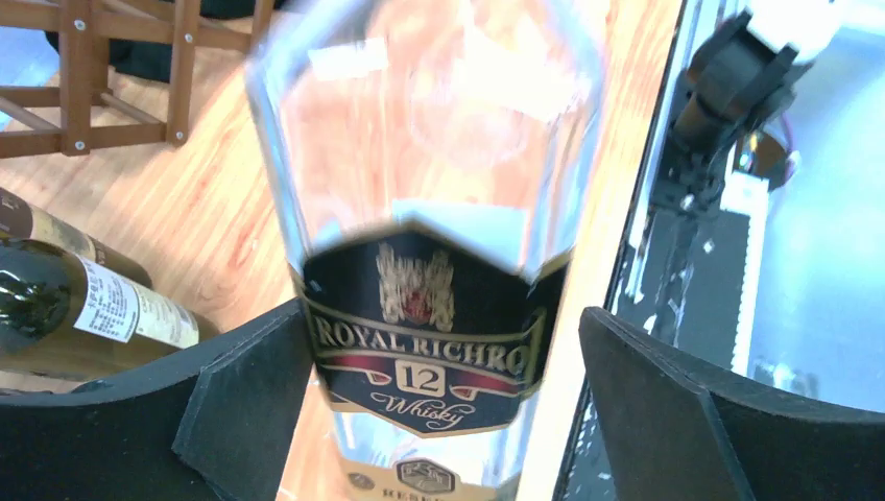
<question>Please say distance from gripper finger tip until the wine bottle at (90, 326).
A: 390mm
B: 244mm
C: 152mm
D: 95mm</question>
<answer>B</answer>
